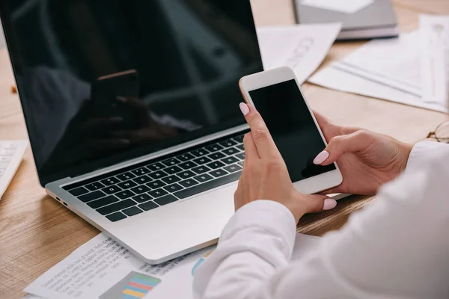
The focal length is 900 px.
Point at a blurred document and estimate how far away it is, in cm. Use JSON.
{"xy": [297, 46], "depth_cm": 139.0}
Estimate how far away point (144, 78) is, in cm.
108.5
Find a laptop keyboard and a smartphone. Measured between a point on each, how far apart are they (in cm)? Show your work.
Laptop keyboard: pixel (162, 179), depth ≈ 103.7 cm
Smartphone: pixel (290, 128), depth ≈ 98.8 cm
Gap in the image plane ≈ 15.5 cm
Depth gap = 103.7 - 98.8 = 4.9 cm
Distance = √(gap in the image plane² + depth gap²) = √(15.5² + 4.9²) = 16.3 cm
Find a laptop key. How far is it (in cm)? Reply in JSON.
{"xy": [208, 185], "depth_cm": 102.3}
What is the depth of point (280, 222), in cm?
86.5
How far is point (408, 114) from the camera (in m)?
1.182
